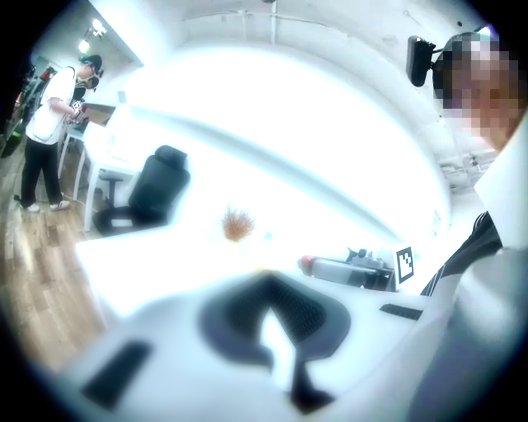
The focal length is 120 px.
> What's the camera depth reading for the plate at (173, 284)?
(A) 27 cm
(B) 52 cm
(A) 27 cm
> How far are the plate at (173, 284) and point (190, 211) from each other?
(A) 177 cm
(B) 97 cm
(B) 97 cm
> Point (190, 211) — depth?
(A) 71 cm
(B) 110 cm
(B) 110 cm
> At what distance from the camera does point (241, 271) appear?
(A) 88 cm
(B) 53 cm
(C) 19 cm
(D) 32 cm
(B) 53 cm
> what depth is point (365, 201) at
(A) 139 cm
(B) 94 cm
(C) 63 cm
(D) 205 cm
(B) 94 cm
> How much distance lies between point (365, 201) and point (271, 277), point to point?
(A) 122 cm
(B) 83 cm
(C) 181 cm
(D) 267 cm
(A) 122 cm
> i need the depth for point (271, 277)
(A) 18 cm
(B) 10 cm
(B) 10 cm
